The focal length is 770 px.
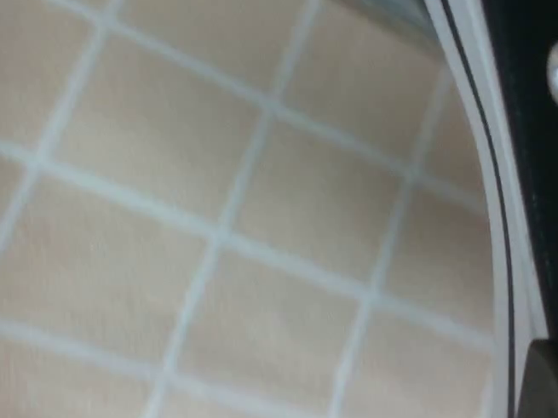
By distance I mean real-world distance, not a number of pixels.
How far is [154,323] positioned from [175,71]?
0.216 ft

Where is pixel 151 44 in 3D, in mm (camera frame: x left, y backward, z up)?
(33, -201, 43)

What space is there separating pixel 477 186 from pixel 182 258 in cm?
9.6

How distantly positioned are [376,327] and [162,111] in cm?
8.5

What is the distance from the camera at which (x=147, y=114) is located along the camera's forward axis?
0.653 feet

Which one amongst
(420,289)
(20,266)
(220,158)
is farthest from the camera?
(420,289)

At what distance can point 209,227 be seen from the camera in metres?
0.203

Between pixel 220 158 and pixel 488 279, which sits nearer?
pixel 220 158

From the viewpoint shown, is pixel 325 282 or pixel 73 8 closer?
pixel 73 8

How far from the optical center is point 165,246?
0.198 meters

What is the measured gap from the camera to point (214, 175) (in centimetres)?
20.4

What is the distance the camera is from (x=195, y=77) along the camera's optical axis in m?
0.205

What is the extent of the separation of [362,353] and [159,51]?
100 mm

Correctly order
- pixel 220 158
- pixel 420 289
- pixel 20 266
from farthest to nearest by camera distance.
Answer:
pixel 420 289
pixel 220 158
pixel 20 266

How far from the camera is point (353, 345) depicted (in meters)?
0.216

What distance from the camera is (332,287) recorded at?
215mm

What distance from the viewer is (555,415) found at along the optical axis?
0.097 meters

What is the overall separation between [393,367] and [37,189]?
10.9 cm

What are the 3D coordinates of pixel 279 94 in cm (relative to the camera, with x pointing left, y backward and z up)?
(0.0, -21.4, 3.2)

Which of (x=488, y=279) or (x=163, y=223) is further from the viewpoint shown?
(x=488, y=279)

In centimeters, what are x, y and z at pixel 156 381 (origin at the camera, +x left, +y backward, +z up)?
(3.1, -19.4, -4.4)

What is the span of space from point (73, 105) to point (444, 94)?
0.363 feet

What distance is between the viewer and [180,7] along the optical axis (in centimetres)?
20.5
